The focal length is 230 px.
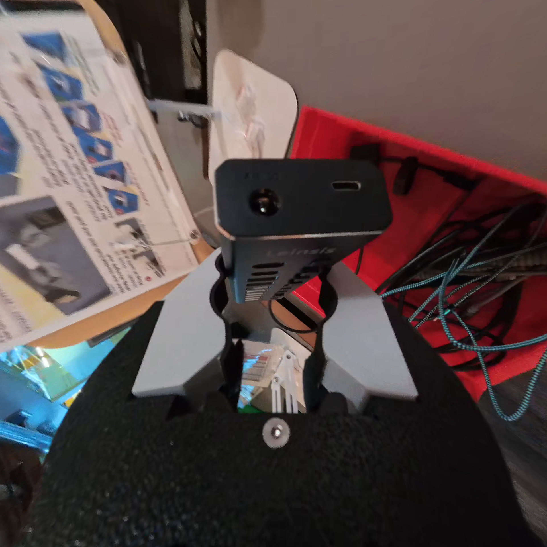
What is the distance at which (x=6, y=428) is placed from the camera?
143.37 inches

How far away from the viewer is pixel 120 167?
26.6 centimetres

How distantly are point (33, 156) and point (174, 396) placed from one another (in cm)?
31.2

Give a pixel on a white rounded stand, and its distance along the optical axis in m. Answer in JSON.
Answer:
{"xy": [251, 112], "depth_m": 0.349}

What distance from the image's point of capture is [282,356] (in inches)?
21.05

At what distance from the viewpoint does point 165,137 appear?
532 millimetres

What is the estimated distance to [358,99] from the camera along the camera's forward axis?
257mm

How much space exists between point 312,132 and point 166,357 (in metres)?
0.233

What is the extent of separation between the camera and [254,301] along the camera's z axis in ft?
1.708

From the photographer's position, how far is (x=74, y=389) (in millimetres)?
4636

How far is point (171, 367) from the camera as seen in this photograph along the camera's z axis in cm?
6.7

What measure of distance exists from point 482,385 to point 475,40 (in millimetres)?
331

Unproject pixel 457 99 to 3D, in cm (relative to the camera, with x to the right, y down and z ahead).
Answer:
(16.8, -15.8, 20.9)

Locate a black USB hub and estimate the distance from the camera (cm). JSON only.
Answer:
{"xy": [302, 207], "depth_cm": 6.2}

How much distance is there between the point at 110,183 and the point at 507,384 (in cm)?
152.8

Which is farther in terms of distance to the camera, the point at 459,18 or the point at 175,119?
the point at 175,119

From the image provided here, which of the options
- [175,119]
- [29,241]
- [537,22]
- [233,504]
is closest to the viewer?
[233,504]

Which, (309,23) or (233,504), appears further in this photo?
(309,23)

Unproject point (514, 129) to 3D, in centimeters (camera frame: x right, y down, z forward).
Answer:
(20.5, -12.3, 19.6)

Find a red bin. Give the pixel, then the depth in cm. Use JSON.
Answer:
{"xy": [334, 142], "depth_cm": 25.9}
